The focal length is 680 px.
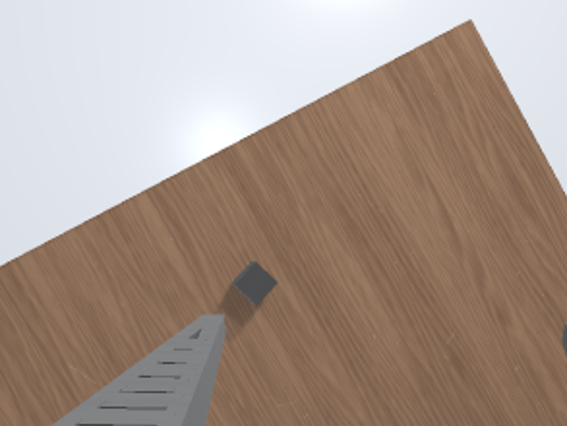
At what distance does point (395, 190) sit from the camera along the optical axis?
452 mm

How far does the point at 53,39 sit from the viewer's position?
3.470 ft

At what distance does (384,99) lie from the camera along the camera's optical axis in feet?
1.489

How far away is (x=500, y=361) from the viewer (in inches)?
18.13

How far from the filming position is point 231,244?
16.88 inches

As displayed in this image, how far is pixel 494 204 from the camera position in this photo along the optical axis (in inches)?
18.35

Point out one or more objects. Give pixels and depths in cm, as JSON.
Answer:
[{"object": "block", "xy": [254, 283], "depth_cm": 41.2}]

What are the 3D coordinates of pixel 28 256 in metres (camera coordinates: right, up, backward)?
(-0.145, -0.024, -0.406)

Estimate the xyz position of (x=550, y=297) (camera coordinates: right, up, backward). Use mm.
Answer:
(190, -60, -471)

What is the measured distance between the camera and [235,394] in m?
0.425

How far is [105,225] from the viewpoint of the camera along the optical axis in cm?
41.5
